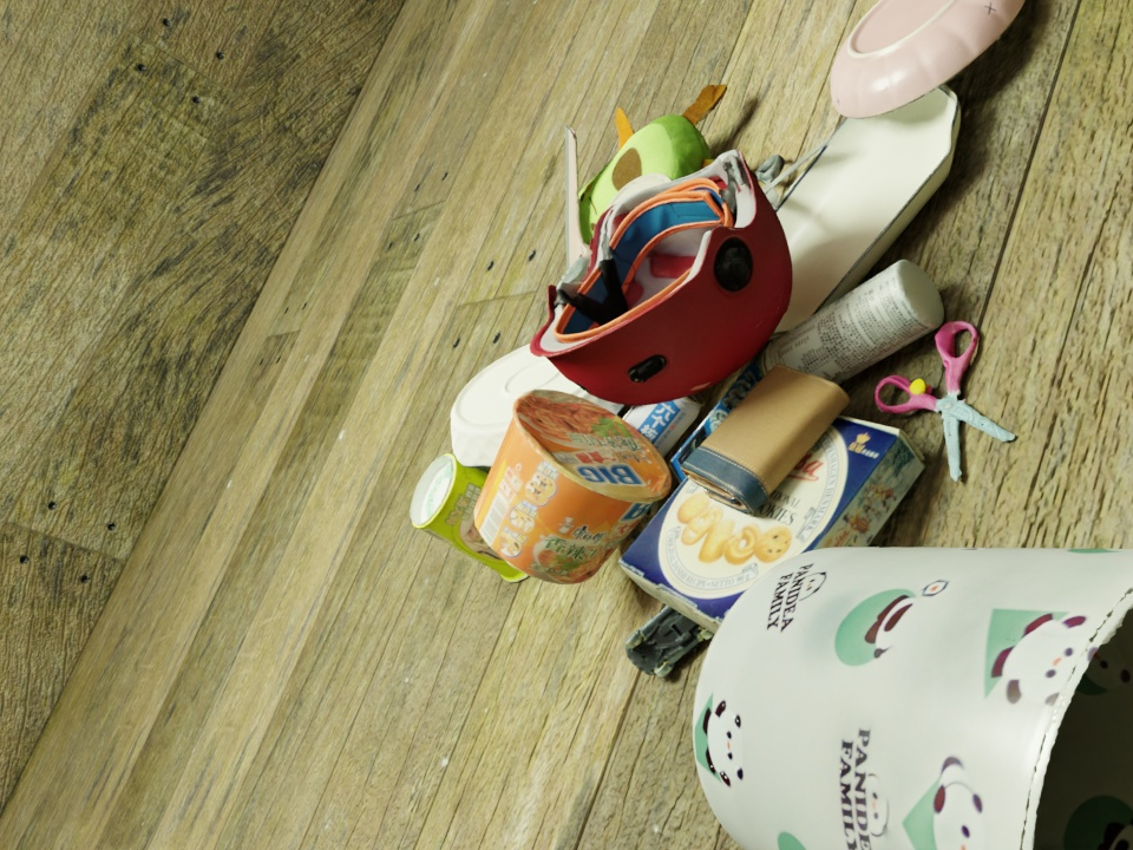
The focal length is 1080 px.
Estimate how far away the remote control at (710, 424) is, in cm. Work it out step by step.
Opposite edges: (763, 353), (673, 472)
Physical span across the line of sight ≈ 13.0 cm
Span in pixels = √((763 − 673)² + (472 − 353)²) = 149 px
Depth = focal length × physical span ÷ span in pixels = 1080 × 13.0 ÷ 149 = 94.2 cm
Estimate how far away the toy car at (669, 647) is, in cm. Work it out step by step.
Opposite edges: (636, 667), (691, 619)
Physical span across the line of sight ≈ 5.9 cm
Span in pixels = √((691 − 636)² + (667 − 619)²) = 73 px
Depth = focal length × physical span ÷ span in pixels = 1080 × 5.9 ÷ 73 = 87.3 cm
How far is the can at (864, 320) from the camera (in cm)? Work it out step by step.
Opposite edges: (764, 369), (922, 270)
Physical span across the line of sight ≈ 14.6 cm
Span in pixels = √((922 − 764)² + (369 − 270)²) = 186 px
Depth = focal length × physical span ÷ span in pixels = 1080 × 14.6 ÷ 186 = 84.8 cm
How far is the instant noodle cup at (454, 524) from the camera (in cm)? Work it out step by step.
Opposite edges: (410, 508), (527, 575)
Physical span across the line of sight ≈ 13.9 cm
Span in pixels = √((527 − 410)² + (575 − 508)²) = 135 px
Depth = focal length × physical span ÷ span in pixels = 1080 × 13.9 ÷ 135 = 111.2 cm
